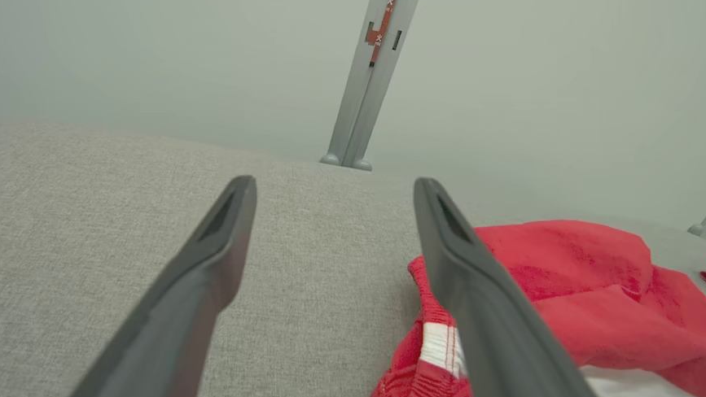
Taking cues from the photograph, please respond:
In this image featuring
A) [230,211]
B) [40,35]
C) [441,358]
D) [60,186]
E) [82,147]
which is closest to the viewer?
[230,211]

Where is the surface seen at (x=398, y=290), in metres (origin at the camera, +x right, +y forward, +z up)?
(0.036, 0.312, -0.069)

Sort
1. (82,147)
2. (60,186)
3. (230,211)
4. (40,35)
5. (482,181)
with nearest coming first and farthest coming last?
(230,211), (60,186), (82,147), (40,35), (482,181)

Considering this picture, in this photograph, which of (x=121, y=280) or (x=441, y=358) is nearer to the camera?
(x=441, y=358)

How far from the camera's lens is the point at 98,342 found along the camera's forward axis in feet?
0.69

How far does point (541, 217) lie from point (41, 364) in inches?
19.99

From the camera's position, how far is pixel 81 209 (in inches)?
11.35

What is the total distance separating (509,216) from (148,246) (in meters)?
0.39

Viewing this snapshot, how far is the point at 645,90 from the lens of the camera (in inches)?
33.00

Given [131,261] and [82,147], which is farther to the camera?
[82,147]

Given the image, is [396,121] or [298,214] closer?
[298,214]

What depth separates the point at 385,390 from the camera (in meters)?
0.22

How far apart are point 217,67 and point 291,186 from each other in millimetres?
385

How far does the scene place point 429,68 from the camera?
0.73m

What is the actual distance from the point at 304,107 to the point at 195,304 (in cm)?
69.3

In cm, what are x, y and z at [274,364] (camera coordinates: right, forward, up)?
(-4.4, 23.2, -9.4)

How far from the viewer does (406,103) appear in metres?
0.77

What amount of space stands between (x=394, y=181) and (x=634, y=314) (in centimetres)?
28.1

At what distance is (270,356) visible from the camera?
9.23 inches

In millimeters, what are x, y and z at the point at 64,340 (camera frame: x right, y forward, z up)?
(-153, 205, -77)

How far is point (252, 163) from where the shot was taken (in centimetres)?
41.8

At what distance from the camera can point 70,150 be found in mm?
353

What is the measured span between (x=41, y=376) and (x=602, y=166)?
3.427 ft
